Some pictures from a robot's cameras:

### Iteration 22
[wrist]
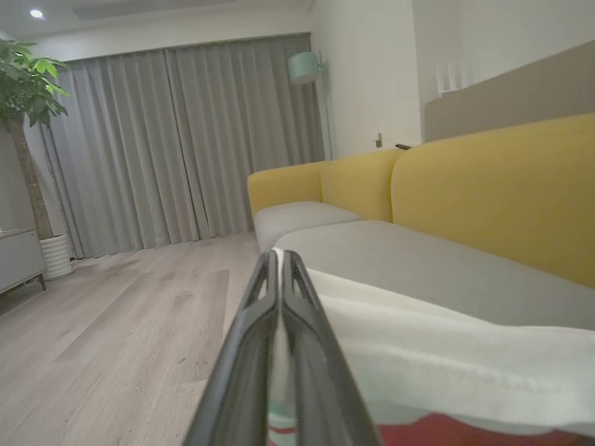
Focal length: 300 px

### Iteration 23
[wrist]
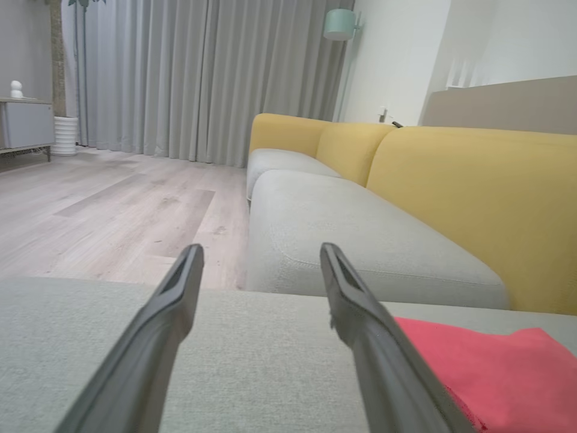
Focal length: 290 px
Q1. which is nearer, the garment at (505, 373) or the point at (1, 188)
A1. garment at (505, 373)

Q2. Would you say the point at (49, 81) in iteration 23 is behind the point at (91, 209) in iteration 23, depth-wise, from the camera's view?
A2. yes

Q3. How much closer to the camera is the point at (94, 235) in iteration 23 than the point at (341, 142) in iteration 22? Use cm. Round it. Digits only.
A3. 168

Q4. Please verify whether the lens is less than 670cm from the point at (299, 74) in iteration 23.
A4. yes

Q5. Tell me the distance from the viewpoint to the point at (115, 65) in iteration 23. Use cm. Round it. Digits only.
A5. 306

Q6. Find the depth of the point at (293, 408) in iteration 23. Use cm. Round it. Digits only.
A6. 22

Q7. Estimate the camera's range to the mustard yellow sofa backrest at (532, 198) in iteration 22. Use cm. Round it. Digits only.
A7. 76

